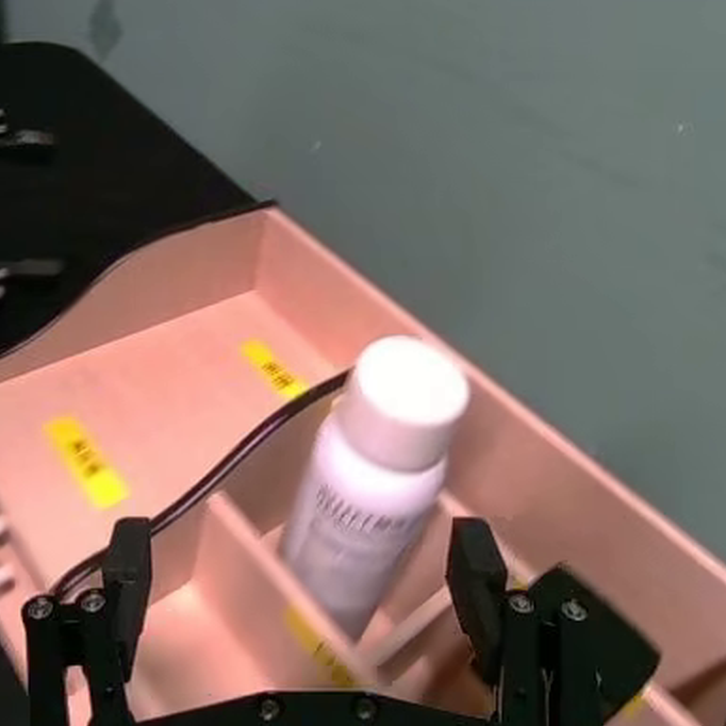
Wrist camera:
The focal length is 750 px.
<question>Not the length, the width: how wide is the bottle at x=378, y=464? A rough figure will do.</question>
<answer>0.04 meters.</answer>
<question>Estimate the white cap at x=404, y=402's real width, not how big it looks in the image. A rough figure will do.</question>
<answer>0.03 meters.</answer>
